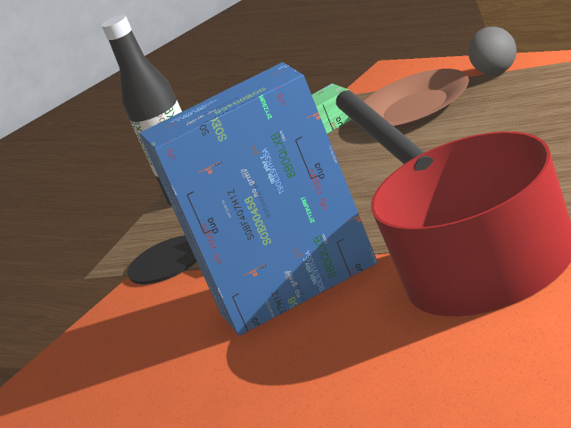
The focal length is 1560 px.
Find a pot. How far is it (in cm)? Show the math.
Location: (463, 187)
Edges: (374, 215), (551, 157)
Size in the image = √((551 - 374)² + (215 - 157)²) = 186 px
Physical size ≈ 17.0 cm
Distance from the camera = focal length × physical size / size in the image = 1560 × 17.0 / 186 = 142.6 cm
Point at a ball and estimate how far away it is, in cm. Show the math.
Location: (492, 50)
Edges: (468, 50), (516, 50)
Size in the image = 516 - 468 = 48 px
Physical size ≈ 5.5 cm
Distance from the camera = focal length × physical size / size in the image = 1560 × 5.5 / 48 = 178.8 cm
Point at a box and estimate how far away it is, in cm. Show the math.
Location: (260, 196)
Edges: (217, 94), (309, 298)
Size in the image = √((309 - 217)² + (298 - 94)²) = 224 px
Physical size ≈ 21.9 cm
Distance from the camera = focal length × physical size / size in the image = 1560 × 21.9 / 224 = 152.5 cm
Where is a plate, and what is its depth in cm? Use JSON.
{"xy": [417, 95], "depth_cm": 187.0}
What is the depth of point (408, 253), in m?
1.39
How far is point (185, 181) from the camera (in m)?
1.45
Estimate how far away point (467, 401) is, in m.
1.28
